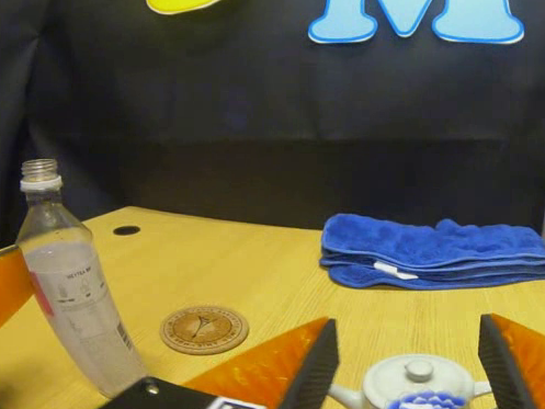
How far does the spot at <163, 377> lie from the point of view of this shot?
approximately 25.5 centimeters
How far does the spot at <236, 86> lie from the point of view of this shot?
approximately 64.8 centimeters
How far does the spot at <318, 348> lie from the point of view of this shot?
approximately 12.4 centimeters
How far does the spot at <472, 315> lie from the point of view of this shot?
approximately 31.1 centimeters
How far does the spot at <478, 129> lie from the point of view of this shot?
approximately 49.7 centimeters
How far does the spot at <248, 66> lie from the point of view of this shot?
approximately 62.9 centimeters
